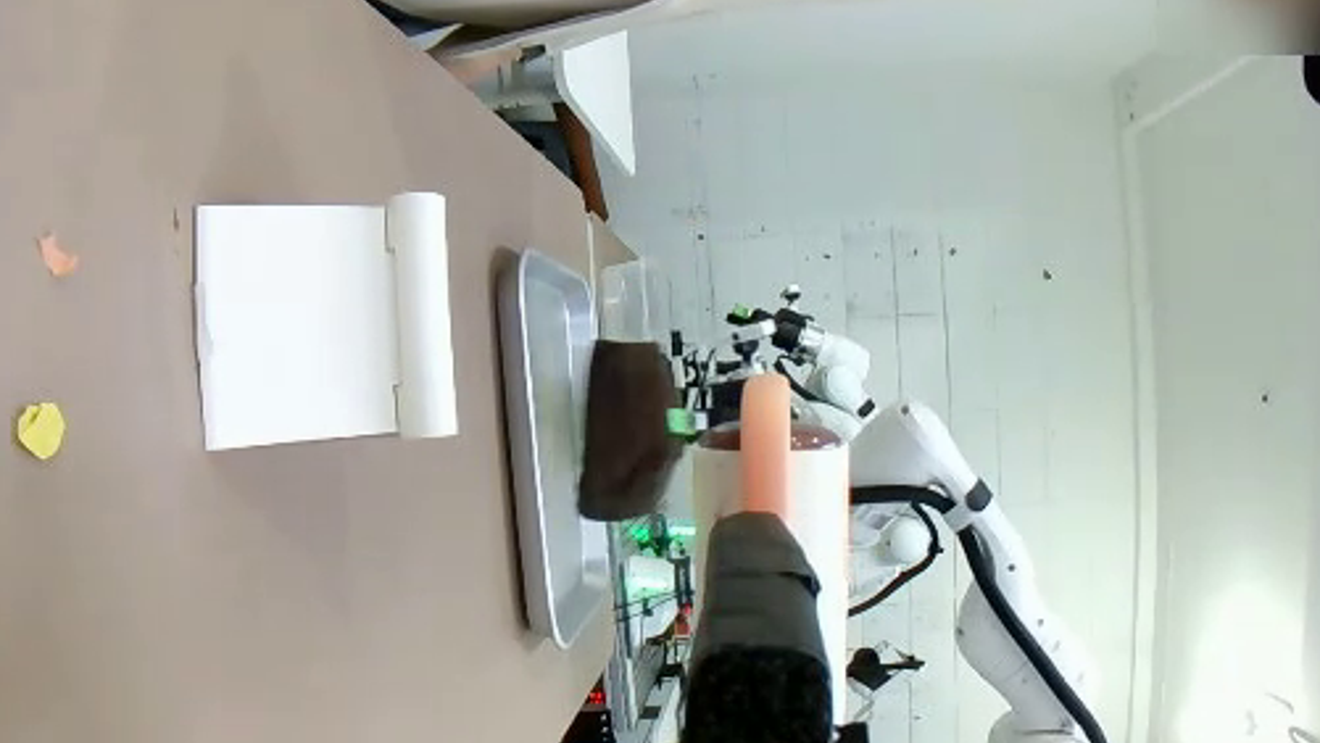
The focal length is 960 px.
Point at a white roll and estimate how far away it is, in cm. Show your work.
Location: (425, 393)
Endpoints: (413, 193), (427, 435)
Span in the image = sqrt((427 - 413)^2 + (435 - 193)^2) = 242 px
Actual span ≈ 10.6 cm
Depth = focal length * actual span / span in the image = 960 * 10.6 / 242 = 42.0 cm
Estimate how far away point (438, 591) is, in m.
0.622
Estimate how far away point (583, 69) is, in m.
1.271
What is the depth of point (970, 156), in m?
3.697
